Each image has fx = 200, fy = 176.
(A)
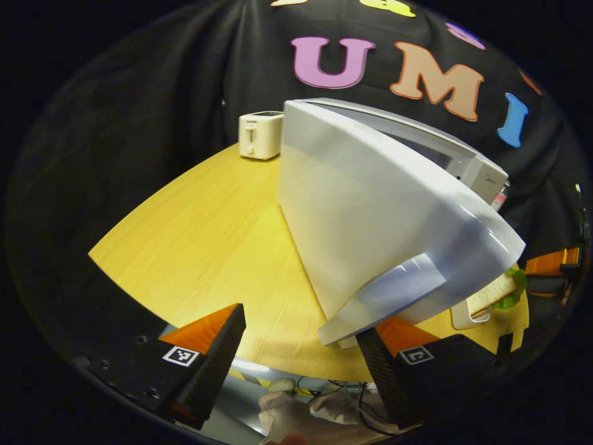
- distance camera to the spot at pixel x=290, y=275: 29.1 cm
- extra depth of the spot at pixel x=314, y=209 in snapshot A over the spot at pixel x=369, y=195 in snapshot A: 9.9 cm
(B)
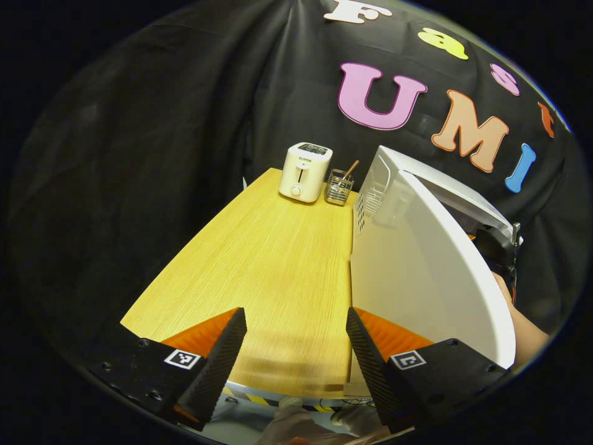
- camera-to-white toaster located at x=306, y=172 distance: 52.9 cm
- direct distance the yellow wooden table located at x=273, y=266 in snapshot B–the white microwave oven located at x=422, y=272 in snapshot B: 26.3 cm
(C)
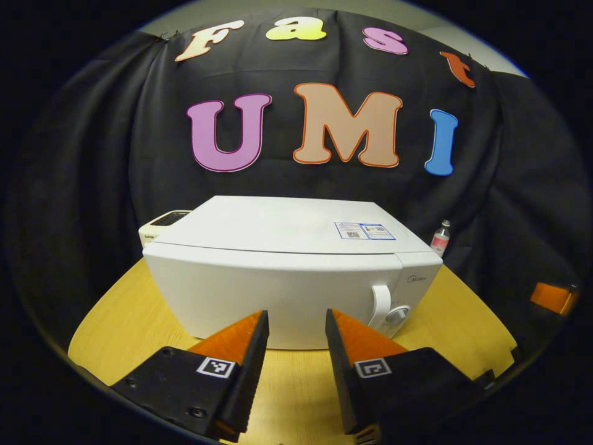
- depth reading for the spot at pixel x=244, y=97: 50.1 cm
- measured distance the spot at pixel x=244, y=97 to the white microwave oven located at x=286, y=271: 61.8 cm
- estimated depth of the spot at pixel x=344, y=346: 8.8 cm
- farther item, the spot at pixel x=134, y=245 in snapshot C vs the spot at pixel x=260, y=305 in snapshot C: The spot at pixel x=134, y=245 in snapshot C
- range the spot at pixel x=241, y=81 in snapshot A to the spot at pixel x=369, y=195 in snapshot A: 87.3 cm
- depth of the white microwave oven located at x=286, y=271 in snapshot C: 19.6 cm
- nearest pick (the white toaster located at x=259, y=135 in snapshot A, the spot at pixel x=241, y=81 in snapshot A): The white toaster located at x=259, y=135 in snapshot A
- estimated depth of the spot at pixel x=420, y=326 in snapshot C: 33.2 cm
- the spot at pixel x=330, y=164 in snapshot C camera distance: 58.2 cm
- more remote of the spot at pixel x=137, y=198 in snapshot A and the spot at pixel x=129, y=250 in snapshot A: The spot at pixel x=137, y=198 in snapshot A
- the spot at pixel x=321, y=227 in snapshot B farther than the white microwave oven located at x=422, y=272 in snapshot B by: 34.6 cm
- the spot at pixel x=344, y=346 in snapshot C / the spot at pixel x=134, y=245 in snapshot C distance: 93.6 cm
